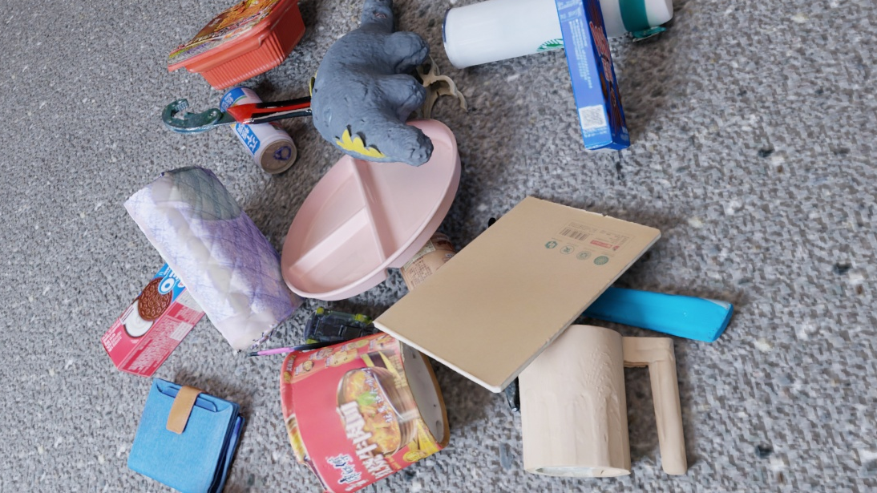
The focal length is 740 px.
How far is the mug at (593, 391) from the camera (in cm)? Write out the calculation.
Opposite edges: (519, 401), (680, 401)
Physical size across the view ≈ 12.6 cm
Size in pixels = 680 - 519 = 161 px
Distance = focal length · physical size / size in pixels = 740 · 12.6 / 161 = 57.9 cm
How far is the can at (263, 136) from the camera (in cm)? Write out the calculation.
Opposite edges: (226, 91), (288, 169)
Physical size across the view ≈ 12.6 cm
Size in pixels = √((288 - 226)² + (169 - 91)²) = 100 px
Distance = focal length · physical size / size in pixels = 740 · 12.6 / 100 = 93.2 cm
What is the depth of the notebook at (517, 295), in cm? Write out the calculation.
Opposite edges: (375, 323), (659, 232)
Physical size across the view ≈ 25.1 cm
Size in pixels = √((659 - 375)² + (323 - 232)²) = 298 px
Distance = focal length · physical size / size in pixels = 740 · 25.1 / 298 = 62.3 cm
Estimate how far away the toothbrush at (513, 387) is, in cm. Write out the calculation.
Opposite edges: (493, 218), (513, 410)
Physical size across the view ≈ 17.8 cm
Size in pixels = √((513 - 493)² + (410 - 218)²) = 193 px
Distance = focal length · physical size / size in pixels = 740 · 17.8 / 193 = 68.2 cm
